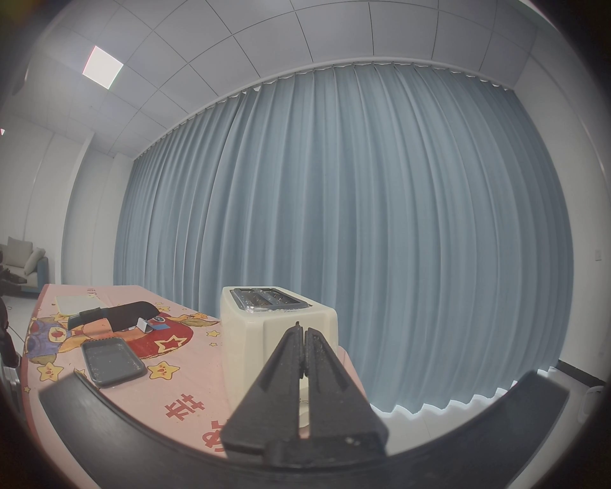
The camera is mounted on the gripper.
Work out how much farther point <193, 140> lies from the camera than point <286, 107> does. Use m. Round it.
It's 0.4 m farther away.

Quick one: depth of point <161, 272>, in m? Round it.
1.4 m.

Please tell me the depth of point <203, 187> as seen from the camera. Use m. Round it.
Maybe 1.3 m.

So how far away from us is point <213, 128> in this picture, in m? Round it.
1.4 m from the camera.

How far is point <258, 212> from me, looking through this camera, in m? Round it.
1.1 m from the camera.

